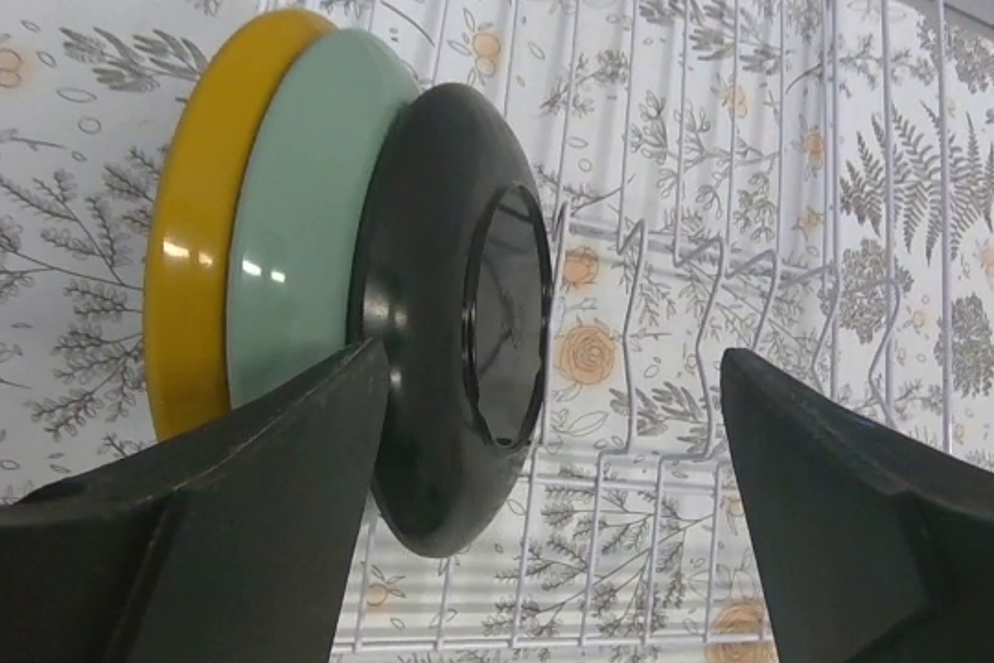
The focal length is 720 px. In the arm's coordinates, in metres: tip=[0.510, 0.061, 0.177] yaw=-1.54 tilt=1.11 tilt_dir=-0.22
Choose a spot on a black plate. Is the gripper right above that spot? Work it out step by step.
Black plate: at (451, 277)
Where the gripper would land: (489, 370)
Gap right in the image ≈ -0.015 m
Gap up in the image ≈ 0.020 m
Image right, in the arm's axes = (cos(yaw), sin(yaw)) = (cos(-1.54), sin(-1.54)) = (0.031, -1.000)
Image up, in the arm's axes = (-sin(yaw), cos(yaw)) = (1.000, 0.031)
Move = gap right × image right + gap up × image up = -0.015 × (0.031, -1.000) + 0.020 × (1.000, 0.031) = (0.020, 0.016) m
Goal = tip + move = (0.510, 0.061) + (0.020, 0.016) = (0.530, 0.077) m
Length of the move = √(0.020² + 0.016²) = 0.026 m
Lined up (within 0.02 m)? 0.026 ≥ 0.02, so no
